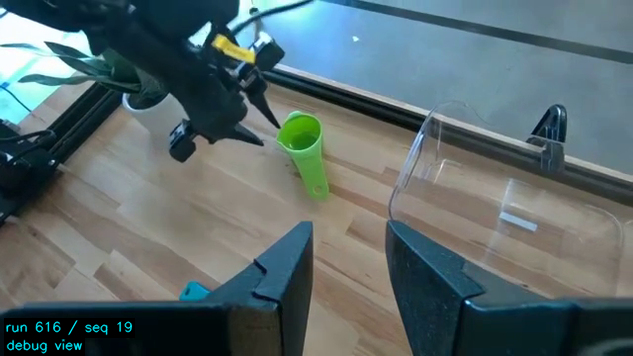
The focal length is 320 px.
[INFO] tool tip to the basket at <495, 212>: 14.0 inches
